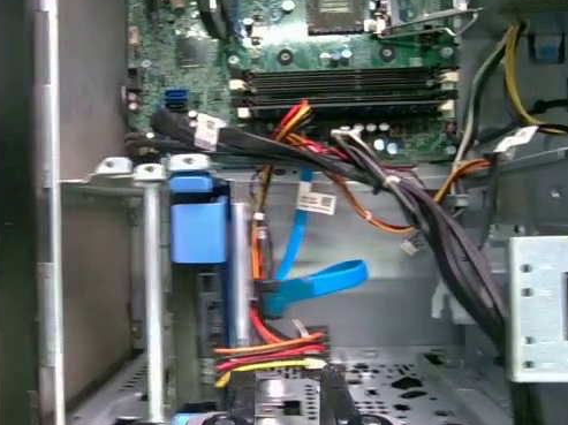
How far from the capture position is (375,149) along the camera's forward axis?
335 millimetres

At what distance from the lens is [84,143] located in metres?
0.270

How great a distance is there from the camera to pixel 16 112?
0.602 ft

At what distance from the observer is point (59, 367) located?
189mm

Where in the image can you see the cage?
[142,288]

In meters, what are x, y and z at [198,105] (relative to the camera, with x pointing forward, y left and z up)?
(0.340, 0.064, 0.080)

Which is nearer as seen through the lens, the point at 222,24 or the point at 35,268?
the point at 35,268

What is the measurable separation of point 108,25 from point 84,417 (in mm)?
250

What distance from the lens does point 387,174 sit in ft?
0.897

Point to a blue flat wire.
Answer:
[316, 278]

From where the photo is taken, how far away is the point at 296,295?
0.810 ft

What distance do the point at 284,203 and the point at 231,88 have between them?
9.4cm

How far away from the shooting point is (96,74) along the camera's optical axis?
288mm

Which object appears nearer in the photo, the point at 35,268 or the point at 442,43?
the point at 35,268

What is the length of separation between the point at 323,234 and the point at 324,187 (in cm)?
3.7

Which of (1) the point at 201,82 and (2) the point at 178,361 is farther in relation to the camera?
(1) the point at 201,82

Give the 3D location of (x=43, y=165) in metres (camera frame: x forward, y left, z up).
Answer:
(0.189, 0.103, 0.020)

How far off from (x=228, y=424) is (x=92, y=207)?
8.13 inches

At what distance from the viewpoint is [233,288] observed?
8.25 inches
